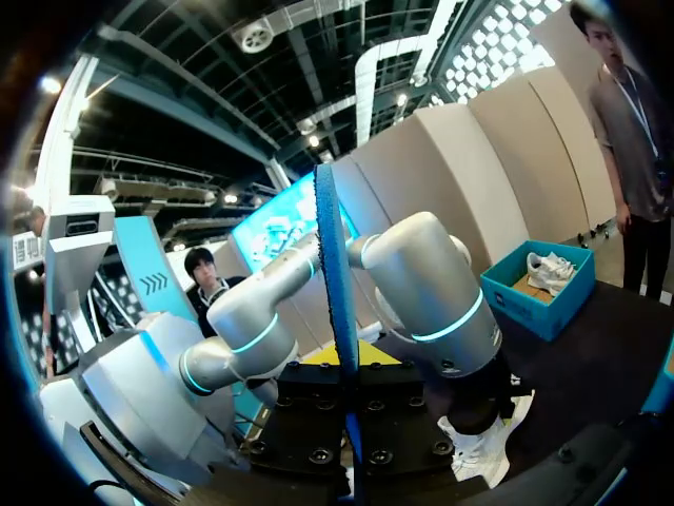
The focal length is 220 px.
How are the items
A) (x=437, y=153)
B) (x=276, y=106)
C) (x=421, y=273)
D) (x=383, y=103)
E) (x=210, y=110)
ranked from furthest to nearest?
(x=383, y=103), (x=276, y=106), (x=210, y=110), (x=437, y=153), (x=421, y=273)

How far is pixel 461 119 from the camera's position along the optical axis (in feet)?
5.167

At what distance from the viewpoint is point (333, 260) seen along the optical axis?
6.8 centimetres

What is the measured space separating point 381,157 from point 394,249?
71.18 inches

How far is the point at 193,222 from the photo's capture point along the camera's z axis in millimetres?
4901

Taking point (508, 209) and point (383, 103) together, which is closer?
point (508, 209)

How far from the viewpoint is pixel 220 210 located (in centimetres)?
559.9

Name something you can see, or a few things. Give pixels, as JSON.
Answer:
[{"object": "insole", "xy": [336, 317]}]

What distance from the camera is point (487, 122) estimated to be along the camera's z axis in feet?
5.121

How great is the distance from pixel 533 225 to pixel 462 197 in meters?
1.038

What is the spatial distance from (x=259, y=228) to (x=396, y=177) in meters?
1.275

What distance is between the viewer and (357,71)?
3.528 m

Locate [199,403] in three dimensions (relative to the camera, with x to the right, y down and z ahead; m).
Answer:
(-0.357, 0.336, 0.344)

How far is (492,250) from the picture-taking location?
1655 mm

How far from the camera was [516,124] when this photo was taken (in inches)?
52.34

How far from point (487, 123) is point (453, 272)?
2.274 m

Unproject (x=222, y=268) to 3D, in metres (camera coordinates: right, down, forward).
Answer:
(-1.523, 0.103, 2.301)

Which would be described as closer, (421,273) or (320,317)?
(421,273)
